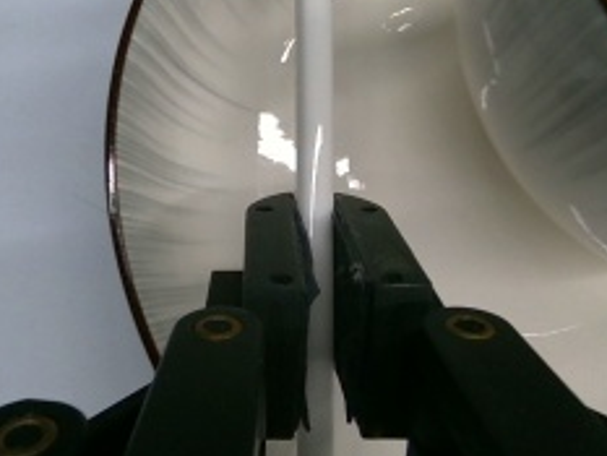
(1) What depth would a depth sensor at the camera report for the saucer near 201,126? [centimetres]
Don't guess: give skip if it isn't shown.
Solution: 11.8 cm from the camera.
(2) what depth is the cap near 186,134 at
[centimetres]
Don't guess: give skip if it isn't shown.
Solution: skip
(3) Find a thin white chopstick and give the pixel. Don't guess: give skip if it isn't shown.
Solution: 313,87
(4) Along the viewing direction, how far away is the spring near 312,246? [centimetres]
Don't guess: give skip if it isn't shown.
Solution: skip
